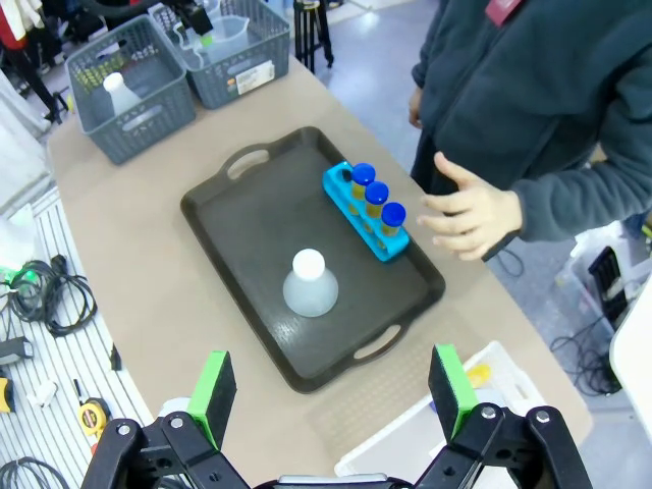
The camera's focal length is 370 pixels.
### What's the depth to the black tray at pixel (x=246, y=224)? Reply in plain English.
Around 0.611 m.

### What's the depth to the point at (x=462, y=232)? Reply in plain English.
Around 0.415 m.

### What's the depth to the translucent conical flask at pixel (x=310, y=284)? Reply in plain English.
Around 0.482 m.

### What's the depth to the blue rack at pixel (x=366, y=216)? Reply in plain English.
Around 0.559 m.

